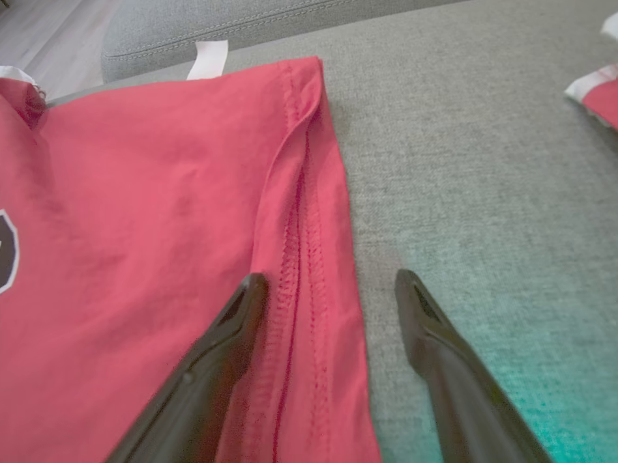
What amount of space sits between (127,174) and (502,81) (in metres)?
0.170

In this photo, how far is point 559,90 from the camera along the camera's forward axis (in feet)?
0.432

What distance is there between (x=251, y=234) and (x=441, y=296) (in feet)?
0.216

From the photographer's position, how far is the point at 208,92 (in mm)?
149

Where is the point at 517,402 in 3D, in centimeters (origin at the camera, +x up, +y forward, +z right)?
(-4.3, 7.4, 5.2)

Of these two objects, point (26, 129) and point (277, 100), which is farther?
point (26, 129)

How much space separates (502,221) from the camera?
102mm

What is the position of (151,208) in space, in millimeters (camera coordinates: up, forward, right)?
(9, 131, -62)

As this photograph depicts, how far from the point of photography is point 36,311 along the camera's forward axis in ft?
0.380

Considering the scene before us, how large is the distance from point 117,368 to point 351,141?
118mm

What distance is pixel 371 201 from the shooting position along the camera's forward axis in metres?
0.118

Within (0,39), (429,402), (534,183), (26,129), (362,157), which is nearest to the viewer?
(429,402)

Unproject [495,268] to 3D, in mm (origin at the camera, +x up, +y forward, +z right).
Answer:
(-11, 94, 56)

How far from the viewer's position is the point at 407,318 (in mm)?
86

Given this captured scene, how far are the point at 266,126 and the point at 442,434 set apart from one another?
4.64 inches

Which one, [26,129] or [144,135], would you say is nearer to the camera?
[144,135]

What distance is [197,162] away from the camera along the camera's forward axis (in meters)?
0.136

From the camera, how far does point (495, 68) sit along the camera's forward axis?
15.0 cm

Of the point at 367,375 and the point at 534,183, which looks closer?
the point at 367,375

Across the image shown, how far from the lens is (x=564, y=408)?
7.1 cm

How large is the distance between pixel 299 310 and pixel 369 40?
17.4 centimetres

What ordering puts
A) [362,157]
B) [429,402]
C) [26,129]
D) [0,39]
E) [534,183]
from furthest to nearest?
[0,39] > [26,129] > [362,157] > [534,183] > [429,402]

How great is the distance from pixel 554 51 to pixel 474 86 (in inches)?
1.88
